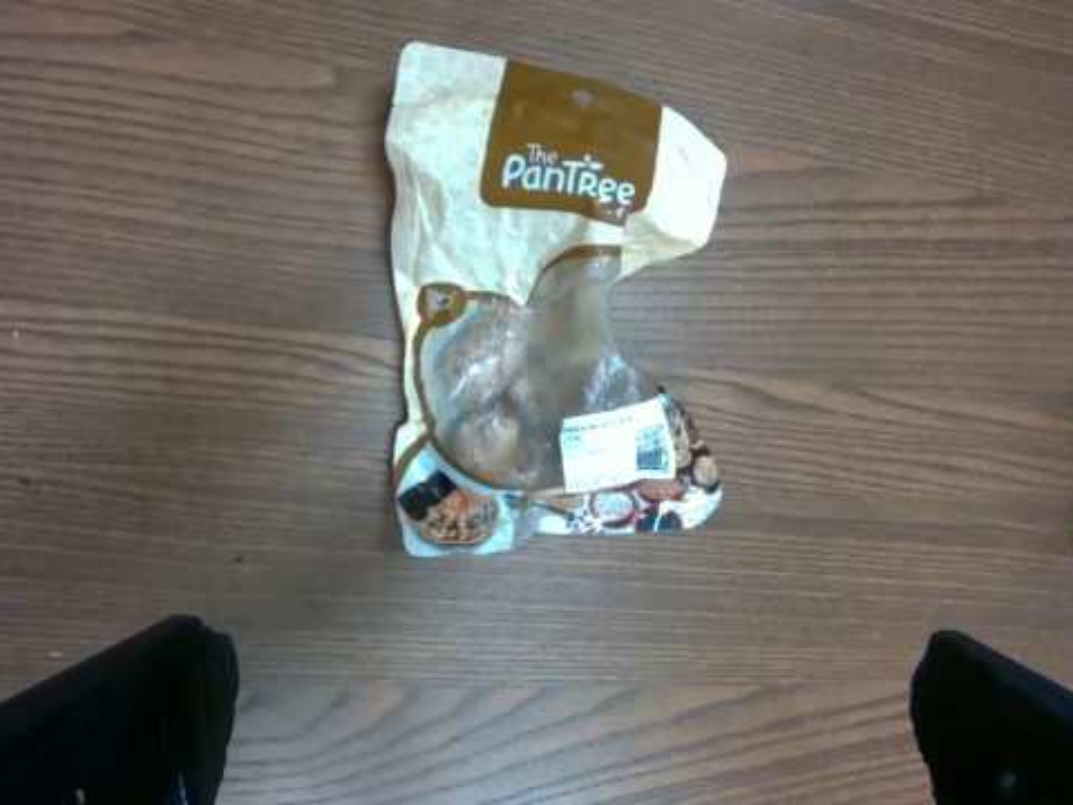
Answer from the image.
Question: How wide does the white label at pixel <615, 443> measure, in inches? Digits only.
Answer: 1.2

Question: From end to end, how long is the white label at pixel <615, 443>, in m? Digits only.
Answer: 0.046

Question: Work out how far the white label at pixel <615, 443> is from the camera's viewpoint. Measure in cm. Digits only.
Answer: 30.6

